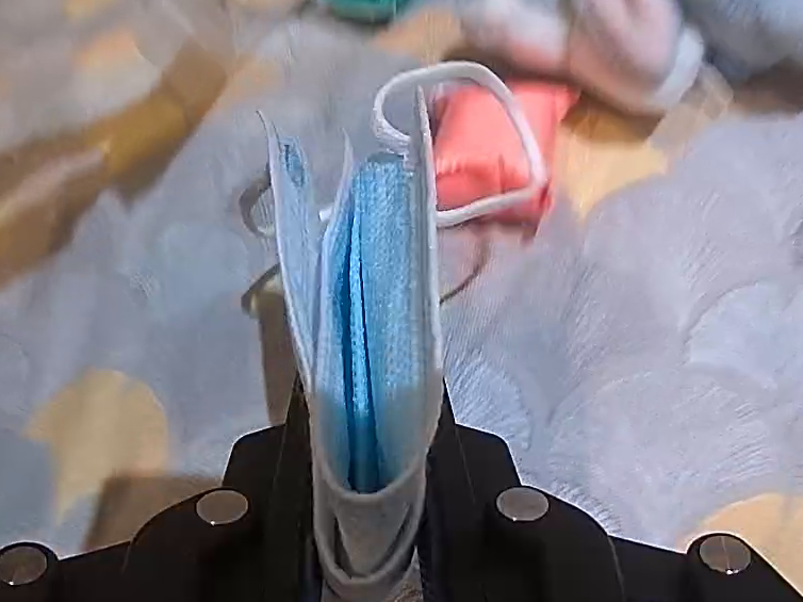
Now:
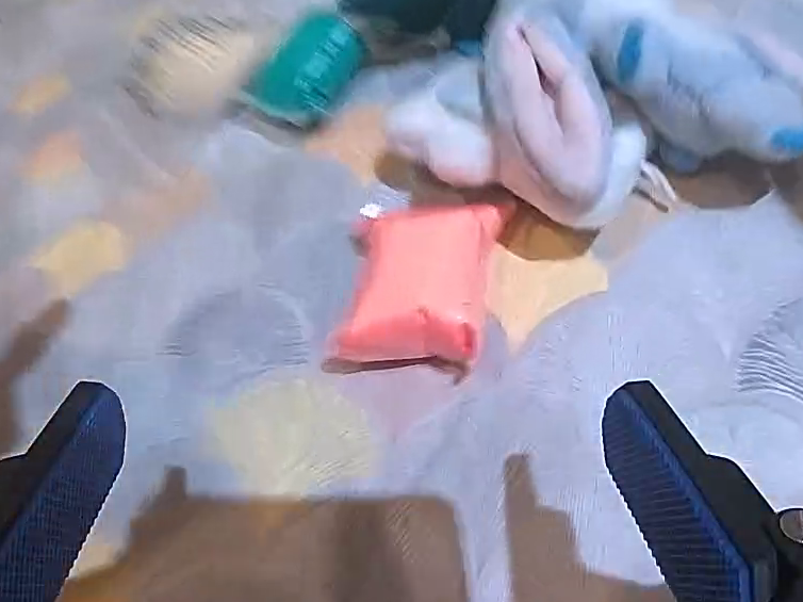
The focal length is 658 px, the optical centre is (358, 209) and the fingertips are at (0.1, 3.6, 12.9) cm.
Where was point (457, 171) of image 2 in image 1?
[532, 50]
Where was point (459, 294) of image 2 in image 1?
[535, 156]
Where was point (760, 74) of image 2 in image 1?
out of view
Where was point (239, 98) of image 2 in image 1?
out of view
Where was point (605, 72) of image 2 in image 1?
out of view
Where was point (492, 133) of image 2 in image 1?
[567, 18]
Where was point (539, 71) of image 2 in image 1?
out of view
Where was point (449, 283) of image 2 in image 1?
[526, 141]
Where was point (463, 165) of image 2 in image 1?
[539, 44]
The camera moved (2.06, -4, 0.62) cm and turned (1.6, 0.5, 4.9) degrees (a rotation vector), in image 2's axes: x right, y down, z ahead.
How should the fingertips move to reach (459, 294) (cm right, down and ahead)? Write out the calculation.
In image 1: (535, 156)
Lens distortion: small
Without the rotation = (535, 156) rotated by (-1.6, -0.5, -4.9) degrees = (524, 160)
Disparity in y = 160 − 294 = -134 px
Pixels from centre = 160 − 209 = -49 px
Depth = (focal length × move down − pixels from centre × move ahead) ÷ disparity = (658 × (-4) − (-49) × 0.62) ÷ (-134) = (-2632 − (-30.38)) ÷ (-134) = -2601.62 ÷ (-134) = 19.4 cm
Right of the camera = (x − centre x) × depth ÷ focal length = (459 − 358) × 19.4 ÷ 658 = 3.0 cm
Down from the camera = (y − centre y) × depth ÷ focal length = (294 − 209) × 19.4 ÷ 658 = 2.5 cm
From the fingertips = (right, down, depth) − fingertips = (3.0, 2.5, 19.4) − (0.1, 3.6, 12.9) = (2.9, -1.1, 6.5) cm
If I closed now, would that point be between the fingertips? no
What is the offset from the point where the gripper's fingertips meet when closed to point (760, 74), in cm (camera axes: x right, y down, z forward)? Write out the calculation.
In image 1: out of view, so can't triangulate
Depth by eye ≈ 18.0 cm
Right of the camera ≈ 13.0 cm
Down from the camera ≈ -4.4 cm
From the fingertips = (right, down, depth) − fingertips = (13.0, -4.4, 18.0) − (0.1, 3.6, 12.9) = (12.9, -8.0, 5.1) cm
If I closed now, would that point be between the fingertips? no
